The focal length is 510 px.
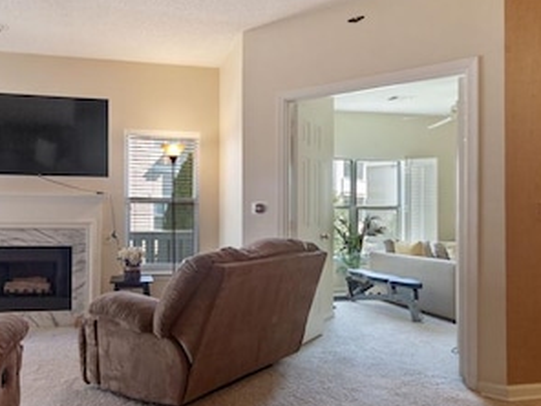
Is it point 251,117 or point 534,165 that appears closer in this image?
point 534,165

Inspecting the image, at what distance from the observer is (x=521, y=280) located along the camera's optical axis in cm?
346

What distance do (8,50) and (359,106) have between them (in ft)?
15.2

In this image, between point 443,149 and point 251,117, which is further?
point 443,149

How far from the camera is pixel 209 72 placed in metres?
5.61

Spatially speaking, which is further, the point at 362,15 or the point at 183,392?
the point at 362,15

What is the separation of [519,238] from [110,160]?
376cm

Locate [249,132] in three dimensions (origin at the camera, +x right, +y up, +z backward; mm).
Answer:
(-212, 636, -4544)

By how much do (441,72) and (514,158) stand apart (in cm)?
71

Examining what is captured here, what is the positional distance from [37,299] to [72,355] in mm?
1301

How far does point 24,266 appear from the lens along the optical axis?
495cm

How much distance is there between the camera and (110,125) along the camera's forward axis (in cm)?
525

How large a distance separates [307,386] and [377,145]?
5.00 m

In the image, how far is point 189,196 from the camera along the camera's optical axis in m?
5.56

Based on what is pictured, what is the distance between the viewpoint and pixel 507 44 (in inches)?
132

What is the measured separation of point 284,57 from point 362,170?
12.2 ft

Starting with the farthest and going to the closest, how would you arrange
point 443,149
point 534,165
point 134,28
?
point 443,149, point 134,28, point 534,165

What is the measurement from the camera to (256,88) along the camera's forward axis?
448 cm

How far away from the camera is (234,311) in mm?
3066

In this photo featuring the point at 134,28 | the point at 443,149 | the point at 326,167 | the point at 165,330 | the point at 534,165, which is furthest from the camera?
the point at 443,149

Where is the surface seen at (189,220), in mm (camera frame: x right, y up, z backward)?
(-923, -178, -5587)

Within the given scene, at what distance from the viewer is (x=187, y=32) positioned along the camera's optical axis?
4.42 meters

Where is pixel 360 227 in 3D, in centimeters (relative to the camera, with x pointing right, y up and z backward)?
(125, -33, -776)
